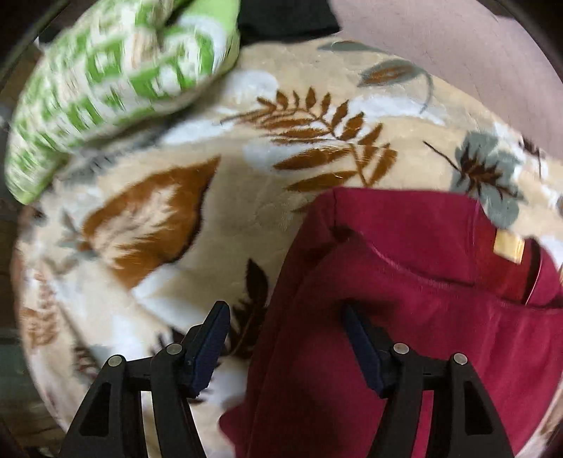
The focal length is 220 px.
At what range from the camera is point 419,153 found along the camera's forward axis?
121mm

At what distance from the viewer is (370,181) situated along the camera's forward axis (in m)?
0.123

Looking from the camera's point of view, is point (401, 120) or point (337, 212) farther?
point (401, 120)

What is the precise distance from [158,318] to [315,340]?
0.104 m

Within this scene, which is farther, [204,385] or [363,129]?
[363,129]

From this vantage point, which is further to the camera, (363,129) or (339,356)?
(363,129)

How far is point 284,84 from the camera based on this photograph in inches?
6.27

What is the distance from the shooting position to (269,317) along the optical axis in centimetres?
11.3

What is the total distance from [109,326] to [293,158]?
20.1cm

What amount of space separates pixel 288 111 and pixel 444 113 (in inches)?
5.90

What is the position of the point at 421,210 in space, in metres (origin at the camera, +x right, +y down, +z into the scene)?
(0.082, -0.024, 0.110)

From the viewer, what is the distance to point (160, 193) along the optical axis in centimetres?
13.9

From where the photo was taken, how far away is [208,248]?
134 millimetres

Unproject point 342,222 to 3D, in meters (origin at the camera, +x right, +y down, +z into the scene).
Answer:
(0.031, -0.014, 0.111)

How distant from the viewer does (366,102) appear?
148 millimetres

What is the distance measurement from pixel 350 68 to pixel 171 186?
0.183 m

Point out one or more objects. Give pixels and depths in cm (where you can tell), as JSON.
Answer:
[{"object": "tan label", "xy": [508, 247]}, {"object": "red garment", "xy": [405, 281], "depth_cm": 10.2}, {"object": "blanket", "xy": [211, 211], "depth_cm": 13.6}]

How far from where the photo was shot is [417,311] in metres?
0.102
